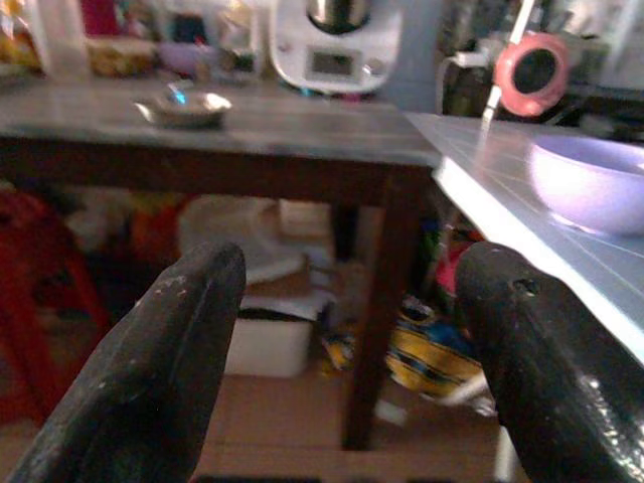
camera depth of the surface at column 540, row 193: 14 inches
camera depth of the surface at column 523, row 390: 3 inches
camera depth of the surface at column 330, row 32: 33 inches
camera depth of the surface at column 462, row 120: 31 inches
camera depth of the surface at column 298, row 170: 21 inches
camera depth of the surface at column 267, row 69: 39 inches
